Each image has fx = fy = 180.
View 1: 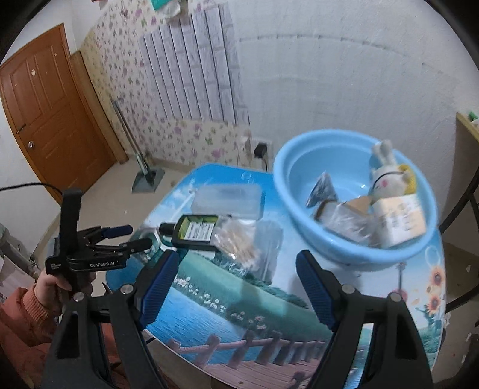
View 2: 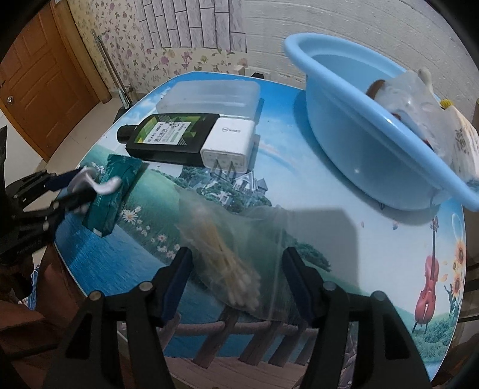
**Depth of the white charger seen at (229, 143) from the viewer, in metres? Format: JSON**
{"value_m": 0.142}

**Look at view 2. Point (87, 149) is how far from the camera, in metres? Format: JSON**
{"value_m": 1.035}

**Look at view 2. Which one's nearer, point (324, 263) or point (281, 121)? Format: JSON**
{"value": "point (324, 263)"}

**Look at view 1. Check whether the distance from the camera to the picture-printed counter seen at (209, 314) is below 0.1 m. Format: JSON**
{"value": false}

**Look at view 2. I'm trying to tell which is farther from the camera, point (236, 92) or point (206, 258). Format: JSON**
{"value": "point (236, 92)"}

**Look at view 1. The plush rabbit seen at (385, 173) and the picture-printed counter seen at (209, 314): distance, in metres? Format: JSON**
{"value_m": 0.318}

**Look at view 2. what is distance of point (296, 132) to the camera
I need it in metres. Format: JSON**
{"value_m": 0.181}

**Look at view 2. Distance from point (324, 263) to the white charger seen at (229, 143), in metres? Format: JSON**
{"value_m": 0.118}

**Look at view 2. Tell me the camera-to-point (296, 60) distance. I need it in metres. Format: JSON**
{"value_m": 0.086}

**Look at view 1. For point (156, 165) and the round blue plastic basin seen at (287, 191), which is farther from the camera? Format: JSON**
{"value": "point (156, 165)"}

